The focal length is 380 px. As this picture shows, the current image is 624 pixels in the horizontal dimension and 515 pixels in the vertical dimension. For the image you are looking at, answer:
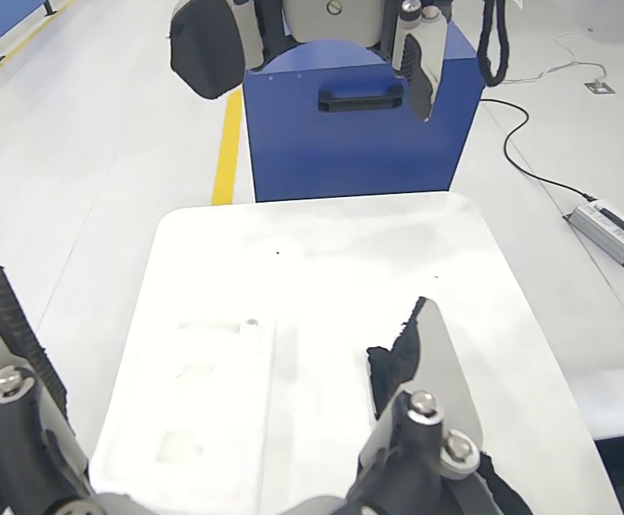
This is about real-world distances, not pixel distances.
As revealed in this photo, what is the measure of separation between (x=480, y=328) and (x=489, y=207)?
1.26 metres

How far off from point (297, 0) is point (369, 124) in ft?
1.79

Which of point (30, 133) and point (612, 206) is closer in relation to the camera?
point (612, 206)

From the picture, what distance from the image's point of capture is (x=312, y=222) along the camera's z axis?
73.0 centimetres

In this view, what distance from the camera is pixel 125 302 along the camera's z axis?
1.31 metres

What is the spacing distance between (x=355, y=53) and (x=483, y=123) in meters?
1.66

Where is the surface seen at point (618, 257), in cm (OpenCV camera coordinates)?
(104.8, 0.4, 150.1)

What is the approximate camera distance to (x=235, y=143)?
2.05m

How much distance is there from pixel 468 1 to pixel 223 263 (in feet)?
12.29

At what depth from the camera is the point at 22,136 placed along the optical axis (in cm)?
217.1

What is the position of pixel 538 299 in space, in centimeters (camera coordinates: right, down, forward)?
(73.3, 14.1, 139.6)

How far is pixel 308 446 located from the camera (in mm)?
454

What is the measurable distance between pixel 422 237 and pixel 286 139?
1.025 ft

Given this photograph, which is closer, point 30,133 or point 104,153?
point 104,153

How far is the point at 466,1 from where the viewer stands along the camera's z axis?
11.151ft

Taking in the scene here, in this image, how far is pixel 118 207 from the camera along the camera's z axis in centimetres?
168.4

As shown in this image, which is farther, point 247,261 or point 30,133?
point 30,133

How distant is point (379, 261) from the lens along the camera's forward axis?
0.67 metres

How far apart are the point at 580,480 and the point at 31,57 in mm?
4590

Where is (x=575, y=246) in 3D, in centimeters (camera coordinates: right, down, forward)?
(94.3, -3.5, 156.5)

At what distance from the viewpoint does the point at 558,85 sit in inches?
94.88

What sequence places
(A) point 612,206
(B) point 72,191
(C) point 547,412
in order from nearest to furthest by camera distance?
(C) point 547,412, (A) point 612,206, (B) point 72,191

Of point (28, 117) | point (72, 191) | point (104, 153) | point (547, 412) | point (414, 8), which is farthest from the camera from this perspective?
point (28, 117)
